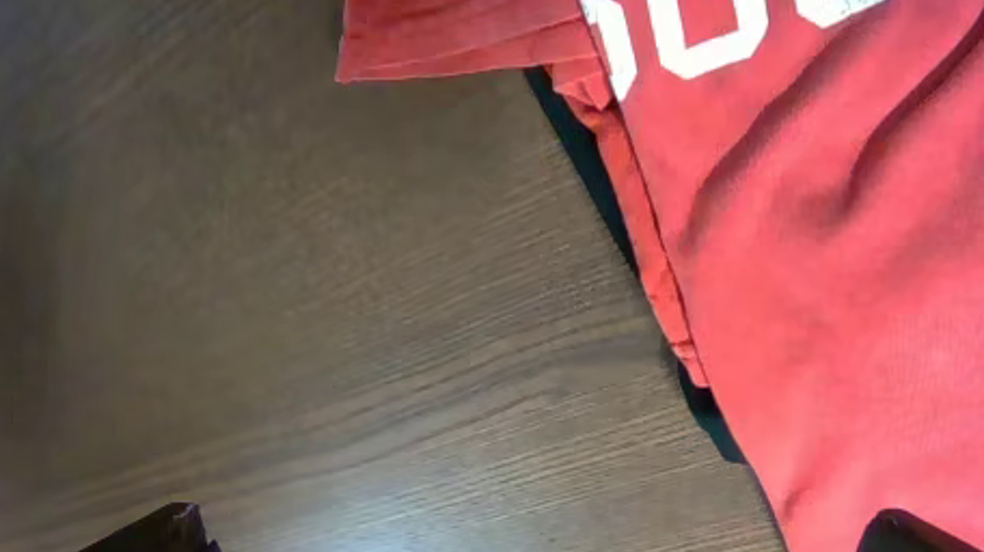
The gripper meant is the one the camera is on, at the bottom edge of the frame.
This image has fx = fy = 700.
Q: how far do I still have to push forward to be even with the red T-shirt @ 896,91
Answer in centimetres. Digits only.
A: 10.5
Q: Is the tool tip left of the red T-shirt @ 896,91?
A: yes
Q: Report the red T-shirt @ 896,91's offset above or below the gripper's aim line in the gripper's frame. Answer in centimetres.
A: 4.4 up
